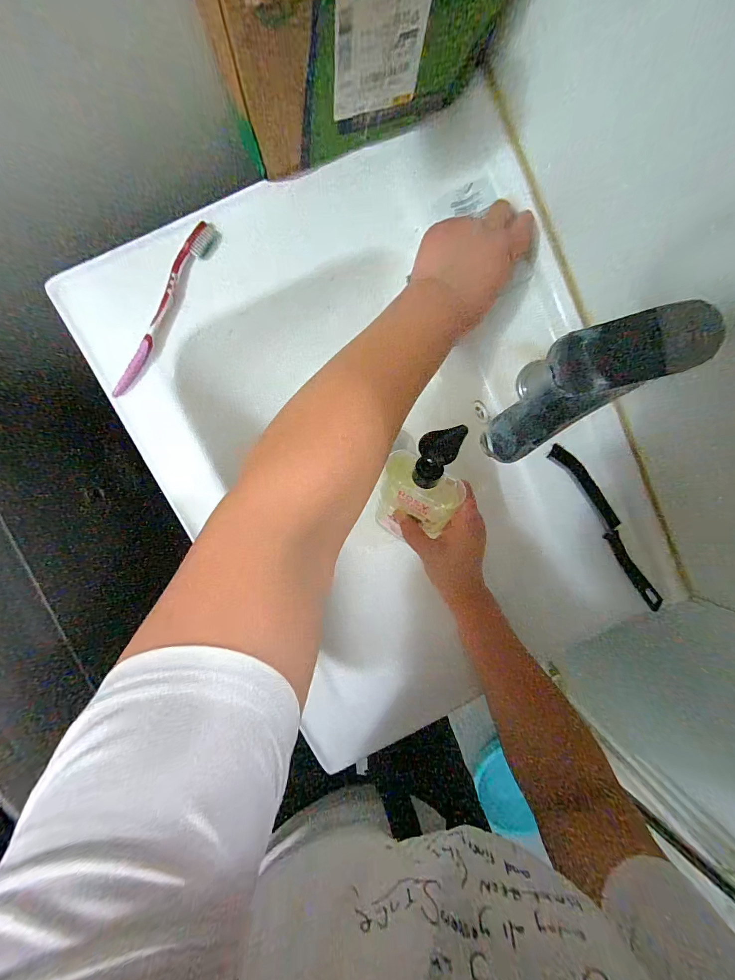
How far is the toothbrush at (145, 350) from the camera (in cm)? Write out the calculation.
Edges: (212, 224), (112, 396)
Real size across the view ≈ 19.3 cm
Size in the image = √((212 - 112)² + (396 - 224)²) = 199 px
Focal length ≈ 350 px
Depth = focal length · real size / size in the image = 350 · 19.3 / 199 = 33.9 cm
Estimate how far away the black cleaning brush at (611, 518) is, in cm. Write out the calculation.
Edges: (554, 443), (661, 606)
Real size across the view ≈ 22.5 cm
Size in the image = √((661 - 554)² + (606 - 443)²) = 195 px
Depth = focal length · real size / size in the image = 350 · 22.5 / 195 = 40.4 cm
